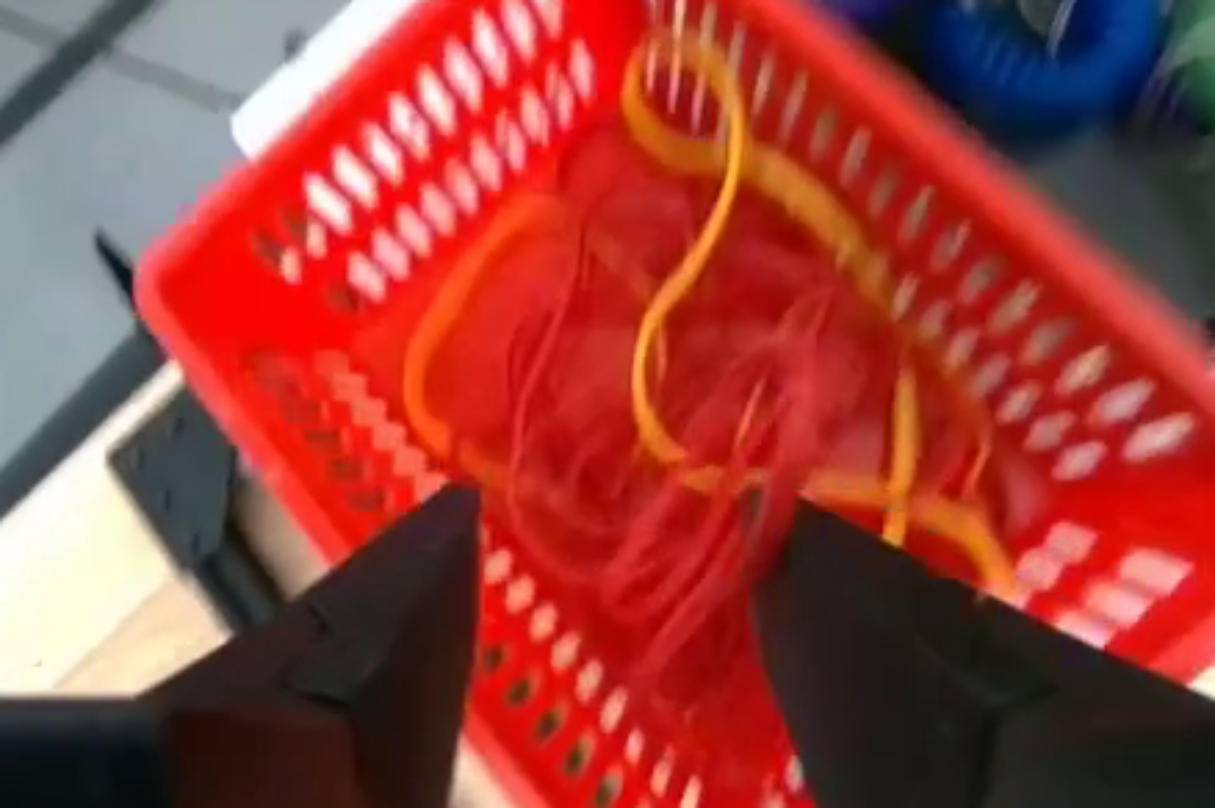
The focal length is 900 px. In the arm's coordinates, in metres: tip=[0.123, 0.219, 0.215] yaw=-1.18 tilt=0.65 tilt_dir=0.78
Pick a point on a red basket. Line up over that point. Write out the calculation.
Red basket: pixel (471, 200)
Going straight down, the gripper lands at: (688, 557)
Gap right in the image ≈ -0.042 m
Gap up in the image ≈ 0.076 m
Image right, in the arm's axes = (cos(yaw), sin(yaw)) = (cos(-1.18), sin(-1.18)) = (0.381, -0.925)
Image up, in the arm's axes = (-sin(yaw), cos(yaw)) = (0.925, 0.381)
Move = gap right × image right + gap up × image up = -0.042 × (0.381, -0.925) + 0.076 × (0.925, 0.381) = (0.054, 0.068) m
Target = tip + move = (0.123, 0.219) + (0.054, 0.068) = (0.177, 0.287) m
Distance to move = √(0.054² + 0.068²) = 0.087 m
Lined up before the move (within 0.02 m)? 0.087 ≥ 0.02, so no
